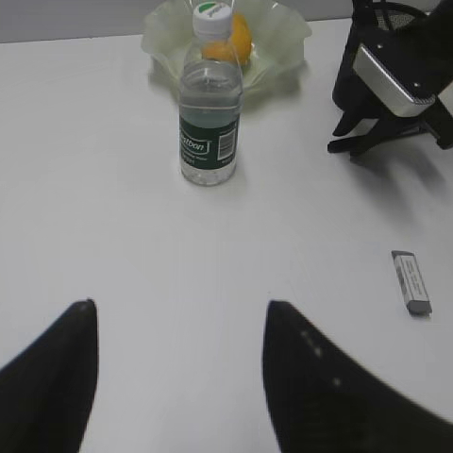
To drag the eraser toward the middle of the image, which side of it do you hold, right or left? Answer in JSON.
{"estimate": "left"}
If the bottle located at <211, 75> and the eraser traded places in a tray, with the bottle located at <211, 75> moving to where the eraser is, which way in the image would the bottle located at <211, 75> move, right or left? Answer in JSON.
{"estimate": "right"}
